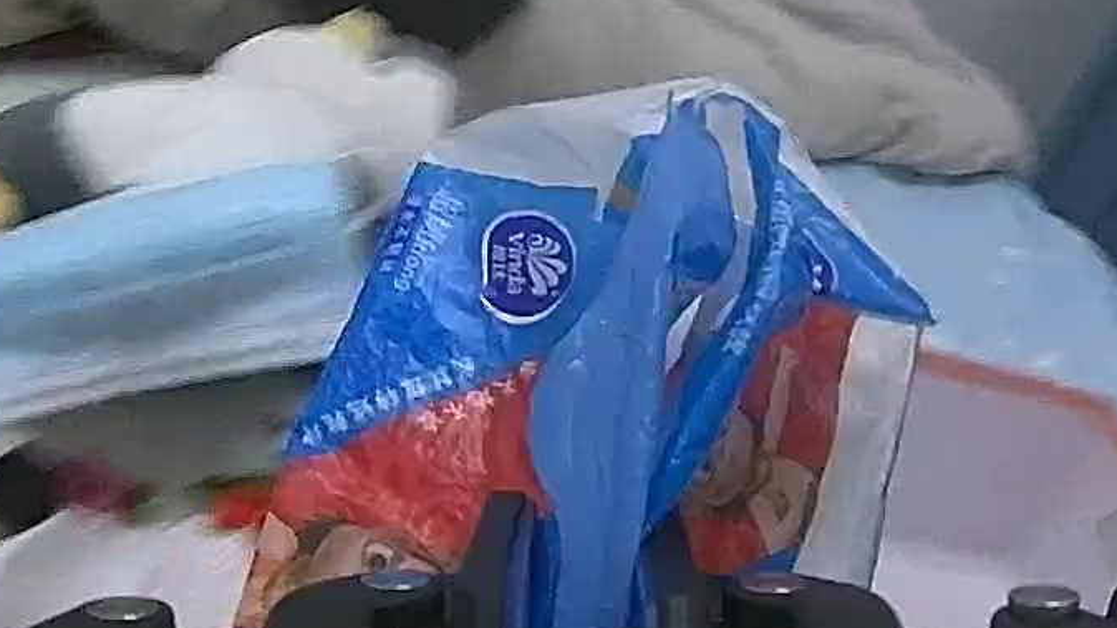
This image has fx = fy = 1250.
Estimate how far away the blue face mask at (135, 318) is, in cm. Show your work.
True span ~ 7.5 cm
Endpoints: (110, 196), (150, 389)
Apparent span = sqrt((150 - 110)**2 + (389 - 196)**2) = 197 px
Distance = focal length * true span / apparent span = 1250 * 7.5 / 197 = 47.6 cm
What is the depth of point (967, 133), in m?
1.119
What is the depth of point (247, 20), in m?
0.722
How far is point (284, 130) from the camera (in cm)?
55.8
